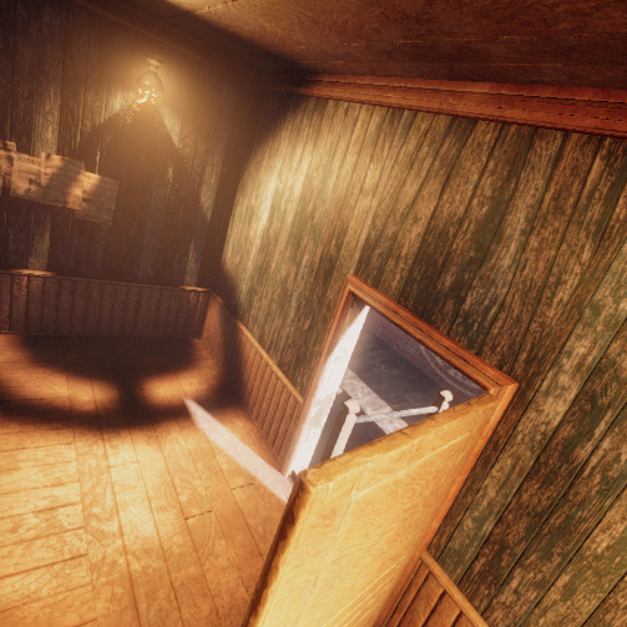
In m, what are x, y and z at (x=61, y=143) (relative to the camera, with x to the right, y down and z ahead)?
(-2.77, -1.87, 4.75)

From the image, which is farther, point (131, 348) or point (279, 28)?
point (131, 348)

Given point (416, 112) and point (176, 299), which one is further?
point (176, 299)

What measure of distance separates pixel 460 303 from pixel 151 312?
15.6 ft

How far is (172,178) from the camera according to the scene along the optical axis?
214 inches

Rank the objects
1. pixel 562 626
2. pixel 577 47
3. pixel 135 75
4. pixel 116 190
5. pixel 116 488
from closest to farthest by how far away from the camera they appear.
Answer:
pixel 577 47
pixel 562 626
pixel 116 488
pixel 135 75
pixel 116 190

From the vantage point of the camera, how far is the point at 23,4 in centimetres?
415

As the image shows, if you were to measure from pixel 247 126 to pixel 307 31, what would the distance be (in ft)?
9.12

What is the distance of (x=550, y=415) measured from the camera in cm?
218

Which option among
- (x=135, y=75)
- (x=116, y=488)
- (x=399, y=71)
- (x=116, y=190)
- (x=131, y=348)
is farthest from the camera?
(x=131, y=348)

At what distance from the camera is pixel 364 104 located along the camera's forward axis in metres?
3.70

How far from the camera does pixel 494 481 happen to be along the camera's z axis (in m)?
2.43

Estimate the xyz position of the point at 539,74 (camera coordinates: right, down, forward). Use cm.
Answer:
(124, -131, 215)

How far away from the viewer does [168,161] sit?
5.34 metres

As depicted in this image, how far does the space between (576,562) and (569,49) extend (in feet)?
8.46

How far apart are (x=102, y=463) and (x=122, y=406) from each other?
877 millimetres

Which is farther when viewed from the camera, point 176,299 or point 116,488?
point 176,299

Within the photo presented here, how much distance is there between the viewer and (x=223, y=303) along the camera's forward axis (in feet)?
19.8

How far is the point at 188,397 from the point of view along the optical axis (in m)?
5.15

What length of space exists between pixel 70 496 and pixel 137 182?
366 cm

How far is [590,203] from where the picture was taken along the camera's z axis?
2.10m

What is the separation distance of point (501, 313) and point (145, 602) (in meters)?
3.16

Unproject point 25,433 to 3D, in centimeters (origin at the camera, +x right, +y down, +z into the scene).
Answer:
(-269, 114, 394)
